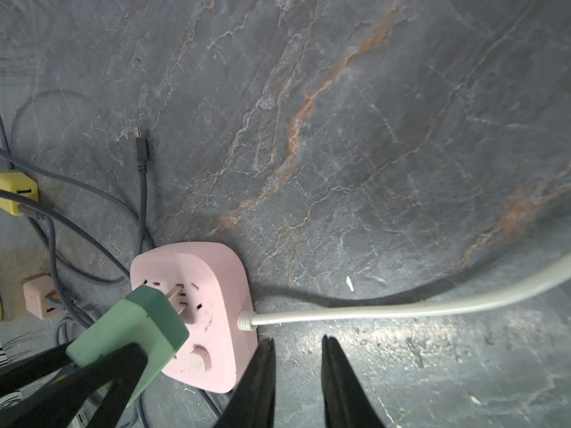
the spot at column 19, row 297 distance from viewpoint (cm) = 42.5
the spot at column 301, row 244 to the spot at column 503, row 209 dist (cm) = 10.2
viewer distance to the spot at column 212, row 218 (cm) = 18.5
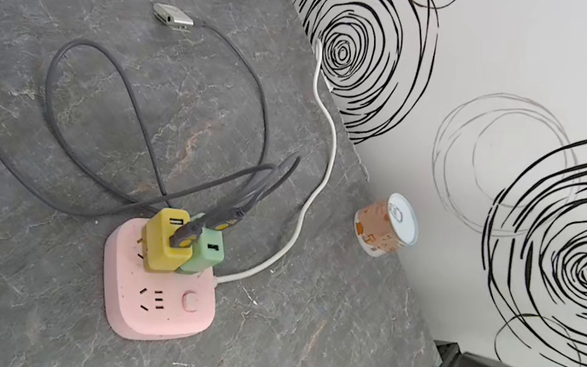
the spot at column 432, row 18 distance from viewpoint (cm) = 73.0
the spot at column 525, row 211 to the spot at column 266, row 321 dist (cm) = 43.8
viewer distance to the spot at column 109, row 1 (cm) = 50.0
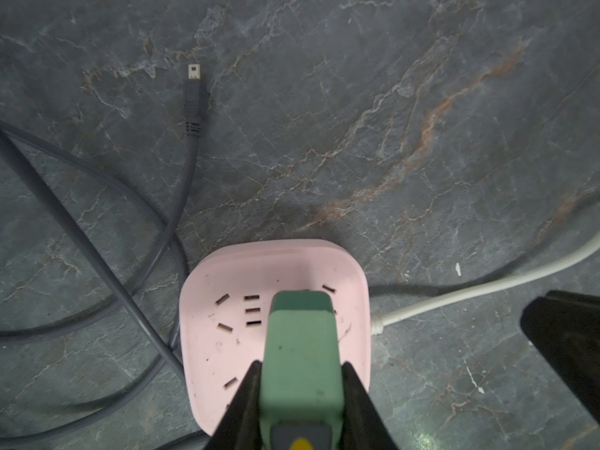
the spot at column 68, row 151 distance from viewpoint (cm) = 13.7
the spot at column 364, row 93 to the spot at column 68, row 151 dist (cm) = 16.7
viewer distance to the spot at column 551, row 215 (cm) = 17.2
